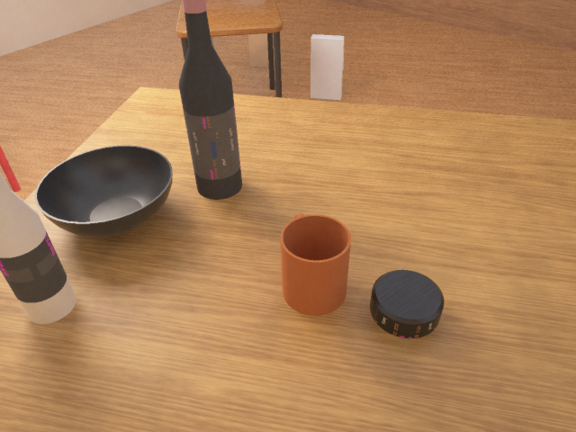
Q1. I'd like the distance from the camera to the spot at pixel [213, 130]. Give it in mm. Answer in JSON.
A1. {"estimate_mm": 693}

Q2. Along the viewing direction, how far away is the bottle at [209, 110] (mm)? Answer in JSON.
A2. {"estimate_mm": 672}

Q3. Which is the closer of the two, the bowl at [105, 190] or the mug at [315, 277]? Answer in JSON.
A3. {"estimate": "mug"}

